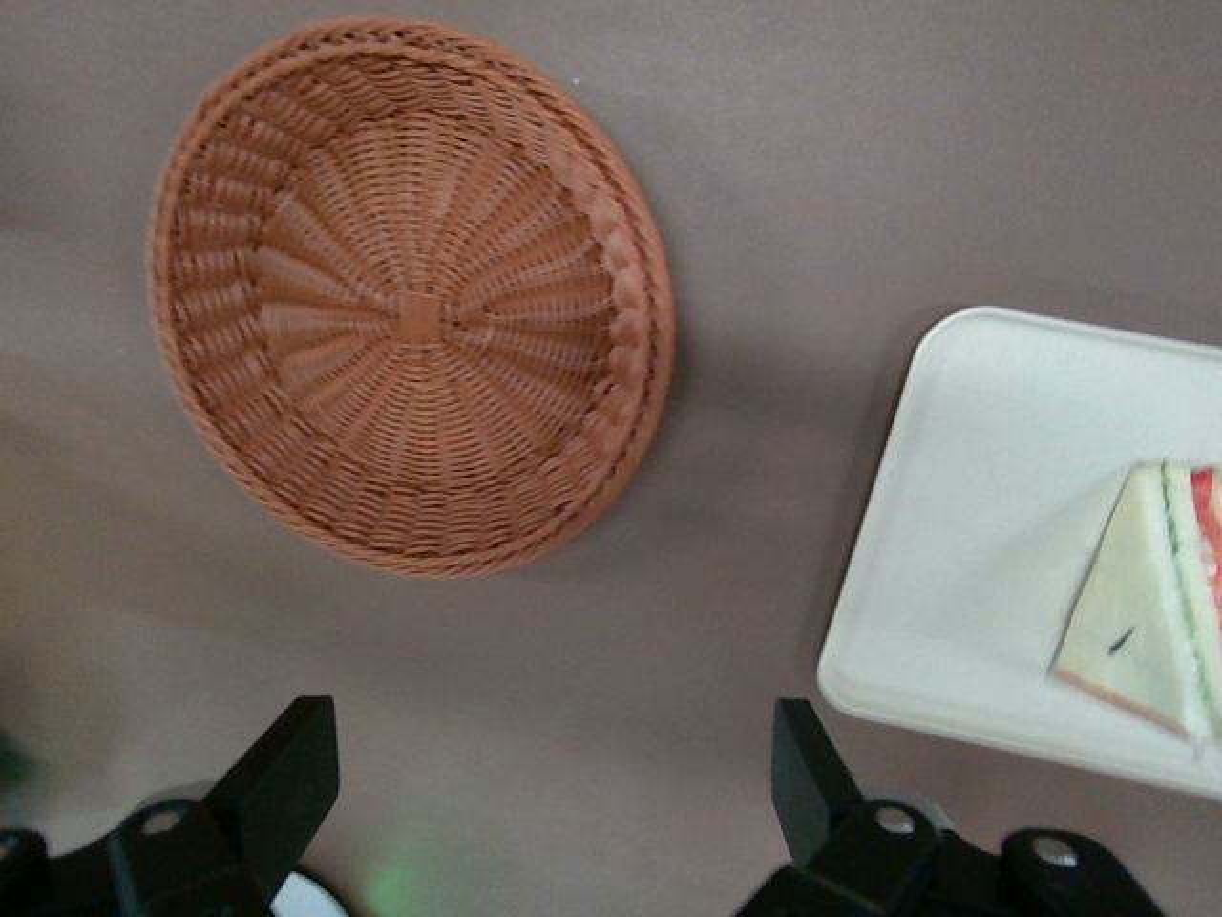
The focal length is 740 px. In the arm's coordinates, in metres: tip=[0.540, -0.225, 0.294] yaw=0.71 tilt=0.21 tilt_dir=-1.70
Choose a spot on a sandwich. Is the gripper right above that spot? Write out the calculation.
Sandwich: pixel (1142, 618)
Going straight down, the gripper lands at: (670, 407)
Error right in the image ~ 0.279 m
Error up in the image ~ -0.119 m
Image right, in the arm's axes = (cos(yaw), sin(yaw)) = (cos(0.71), sin(0.71)) = (0.758, 0.652)
Image up, in the arm's axes = (-sin(yaw), cos(yaw)) = (-0.652, 0.758)
Move = error right * image right + error up * image up = 0.279 * (0.758, 0.652) + (-0.119) * (-0.652, 0.758) = (0.289, 0.092) m
Goal = tip + move = (0.540, -0.225) + (0.289, 0.092) = (0.829, -0.133) m
Length of the move = sqrt(0.289**2 + 0.092**2) = 0.303 m
Lined up (within 0.02 m)? 0.303 >= 0.02, so no
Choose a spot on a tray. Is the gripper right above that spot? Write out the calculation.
Tray: pixel (974, 574)
Going straight down, the gripper lands at: (670, 407)
Error right in the image ~ 0.185 m
Error up in the image ~ -0.098 m
Image right, in the arm's axes = (cos(yaw), sin(yaw)) = (cos(0.71), sin(0.71)) = (0.758, 0.652)
Image up, in the arm's axes = (-sin(yaw), cos(yaw)) = (-0.652, 0.758)
Move = error right * image right + error up * image up = 0.185 * (0.758, 0.652) + (-0.098) * (-0.652, 0.758) = (0.204, 0.046) m
Goal = tip + move = (0.540, -0.225) + (0.204, 0.046) = (0.744, -0.179) m
Length of the move = sqrt(0.204**2 + 0.046**2) = 0.209 m
Lined up (within 0.02 m)? 0.209 >= 0.02, so no
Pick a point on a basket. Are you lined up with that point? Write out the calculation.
Basket: pixel (411, 297)
Going straight down, the gripper lands at: (670, 407)
Error right in the image ~ -0.152 m
Error up in the image ~ 0.064 m
Image right, in the arm's axes = (cos(yaw), sin(yaw)) = (cos(0.71), sin(0.71)) = (0.758, 0.652)
Image up, in the arm's axes = (-sin(yaw), cos(yaw)) = (-0.652, 0.758)
Move = error right * image right + error up * image up = -0.152 * (0.758, 0.652) + 0.064 * (-0.652, 0.758) = (-0.157, -0.051) m
Goal = tip + move = (0.540, -0.225) + (-0.157, -0.051) = (0.383, -0.276) m
Length of the move = sqrt((-0.157)**2 + (-0.051)**2) = 0.165 m
Lined up (within 0.02 m)? 0.165 >= 0.02, so no
